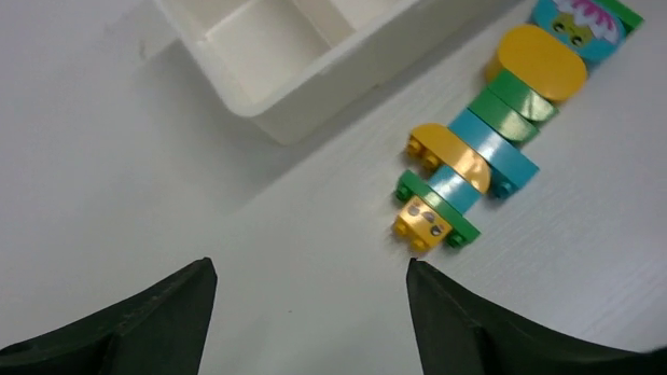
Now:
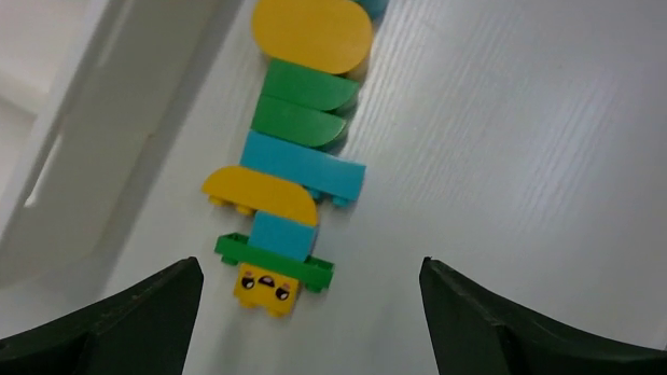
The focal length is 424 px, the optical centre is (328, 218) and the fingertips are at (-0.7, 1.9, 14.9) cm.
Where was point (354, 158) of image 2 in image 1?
[532, 160]
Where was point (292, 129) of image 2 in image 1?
[496, 120]
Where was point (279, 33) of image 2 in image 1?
[516, 54]
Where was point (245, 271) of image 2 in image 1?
[415, 201]
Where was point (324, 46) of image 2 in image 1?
[545, 76]
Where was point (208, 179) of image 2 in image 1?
[419, 126]
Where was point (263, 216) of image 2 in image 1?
[447, 169]
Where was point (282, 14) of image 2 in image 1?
[524, 43]
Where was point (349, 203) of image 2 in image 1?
[512, 190]
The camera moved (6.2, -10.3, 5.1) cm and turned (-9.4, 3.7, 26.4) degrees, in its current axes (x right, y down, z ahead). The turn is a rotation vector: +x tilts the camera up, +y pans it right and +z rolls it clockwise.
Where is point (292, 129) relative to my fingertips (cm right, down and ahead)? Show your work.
Same point in image 1: (496, 120)
Lens distortion: small
Without the rotation = (496, 120) rotated by (9.4, -3.7, -26.4) degrees = (396, -15)
Parallax in y = -15 - 129 = -144 px
Pixels from centre = -15 - 218 = -233 px
Depth = (focal length * move down - pixels from centre * move ahead) / parallax = (424 * (-10.3) - (-233) * 5.1) / (-144) = (-4367.2 - (-1188.3)) / (-144) = -3178.9 / (-144) = 22.1 cm
Right of the camera = (x - centre x) * depth / focal length = (292 - 328) * 22.1 / 424 = -1.9 cm
Down from the camera = (y - centre y) * depth / focal length = (129 - 218) * 22.1 / 424 = -4.6 cm
From the fingertips = (right, down, depth) - fingertips = (-1.9, -4.6, 22.1) - (-0.7, 1.9, 14.9) = (-1.2, -6.5, 7.2) cm
Between the fingers? no
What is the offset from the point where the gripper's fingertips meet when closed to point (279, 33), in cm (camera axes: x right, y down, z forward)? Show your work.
Same point in image 1: (516, 54)
Lens distortion: small
Without the rotation = (516, 54) rotated by (9.4, -3.7, -26.4) degrees = (387, -94)
Parallax in y = -94 - 33 = -127 px
Pixels from centre = -94 - 218 = -312 px
Depth = (focal length * move down - pixels from centre * move ahead) / parallax = (424 * (-10.3) - (-312) * 5.1) / (-127) = (-4367.2 - (-1591.2)) / (-127) = -2776 / (-127) = 21.9 cm
Right of the camera = (x - centre x) * depth / focal length = (279 - 328) * 21.9 / 424 = -2.5 cm
Down from the camera = (y - centre y) * depth / focal length = (33 - 218) * 21.9 / 424 = -9.6 cm
From the fingertips = (right, down, depth) - fingertips = (-2.5, -9.6, 21.9) - (-0.7, 1.9, 14.9) = (-1.8, -11.5, 7.0) cm
Between the fingers? no
